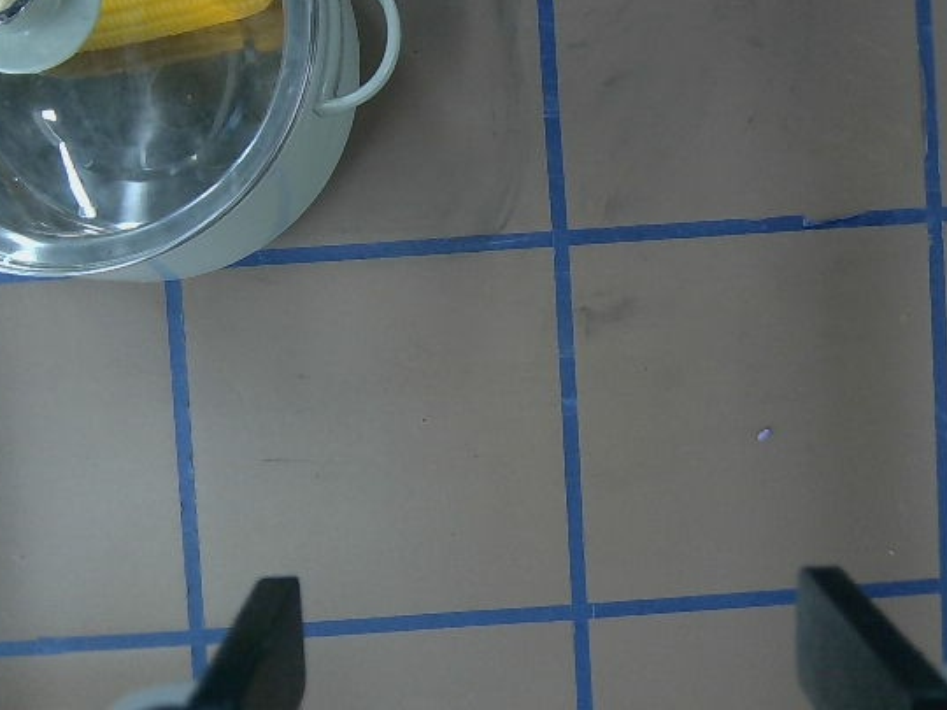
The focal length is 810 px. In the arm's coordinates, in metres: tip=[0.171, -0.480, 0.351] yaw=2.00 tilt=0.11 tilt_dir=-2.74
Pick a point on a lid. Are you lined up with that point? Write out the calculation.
Lid: pixel (86, 165)
Spot straight below the gripper: (503, 391)
Gap right in the picture: about -0.234 m
Gap up in the picture: about 0.137 m
Picture right, in the arm's axes = (cos(yaw), sin(yaw)) = (cos(2.00), sin(2.00)) = (-0.416, 0.909)
Picture up, in the arm's axes = (-sin(yaw), cos(yaw)) = (-0.909, -0.416)
Move = gap right * picture right + gap up * picture up = -0.234 * (-0.416, 0.909) + 0.137 * (-0.909, -0.416) = (-0.027, -0.270) m
Target = tip + move = (0.171, -0.480) + (-0.027, -0.270) = (0.144, -0.750) m
Length of the move = sqrt((-0.027)^2 + (-0.270)^2) = 0.271 m
Lined up (within 0.02 m)? 0.271 >= 0.02, so no
